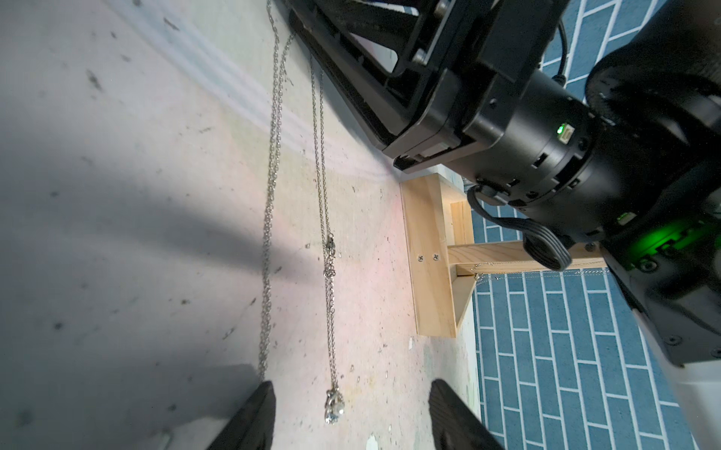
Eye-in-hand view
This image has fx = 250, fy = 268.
> What's the spatial distance between the surface at (586, 254) and the surface at (292, 416)? Give it in cm.
~23.0 centimetres.
> Measured from the camera, is the surface at (292, 416) farther than the surface at (95, 46)? Answer yes or no.
Yes.
> Check whether the distance from the camera to the surface at (586, 254) is below 10 centimetres. Answer yes or no.
No.
> How far does the camera sit from the surface at (541, 108)? Give it in cm.
~12.6 centimetres.
> dist the surface at (523, 384) to the surface at (95, 46)? Give it in cm.
~86.5 centimetres.
> distance the surface at (541, 108) and the surface at (321, 324)
Give it in cm.
~15.2 centimetres.
